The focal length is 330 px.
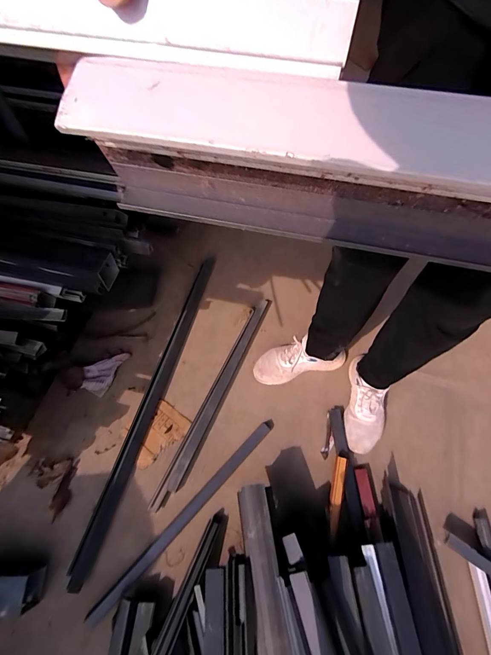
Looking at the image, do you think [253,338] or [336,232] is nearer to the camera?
[336,232]

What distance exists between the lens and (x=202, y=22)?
13.1 cm

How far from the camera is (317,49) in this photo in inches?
5.02

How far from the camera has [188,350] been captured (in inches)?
42.34

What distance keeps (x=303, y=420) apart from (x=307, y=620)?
0.460 metres

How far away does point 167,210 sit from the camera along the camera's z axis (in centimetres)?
18.6

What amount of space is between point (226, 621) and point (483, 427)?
85.1 cm

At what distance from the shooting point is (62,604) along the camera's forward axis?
748mm

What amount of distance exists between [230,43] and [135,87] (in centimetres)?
4.2

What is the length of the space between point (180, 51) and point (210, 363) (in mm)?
956

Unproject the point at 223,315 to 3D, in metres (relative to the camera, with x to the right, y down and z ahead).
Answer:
(-0.075, -0.041, 1.144)

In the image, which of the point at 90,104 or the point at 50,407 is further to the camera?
the point at 50,407

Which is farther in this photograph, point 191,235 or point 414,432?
point 191,235

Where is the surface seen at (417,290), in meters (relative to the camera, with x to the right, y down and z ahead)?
(0.316, -0.068, 0.599)

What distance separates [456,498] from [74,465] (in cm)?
103.3

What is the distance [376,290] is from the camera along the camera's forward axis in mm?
650

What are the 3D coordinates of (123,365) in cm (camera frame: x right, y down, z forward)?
(-39.1, 12.3, 104.9)

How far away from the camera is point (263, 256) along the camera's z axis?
49.13 inches

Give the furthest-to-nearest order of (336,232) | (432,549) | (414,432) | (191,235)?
(191,235), (414,432), (432,549), (336,232)

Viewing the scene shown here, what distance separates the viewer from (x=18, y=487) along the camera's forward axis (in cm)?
88.8

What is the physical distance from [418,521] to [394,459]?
0.493ft

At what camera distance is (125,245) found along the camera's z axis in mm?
877

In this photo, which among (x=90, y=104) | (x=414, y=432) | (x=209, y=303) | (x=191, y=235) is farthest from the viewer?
(x=191, y=235)
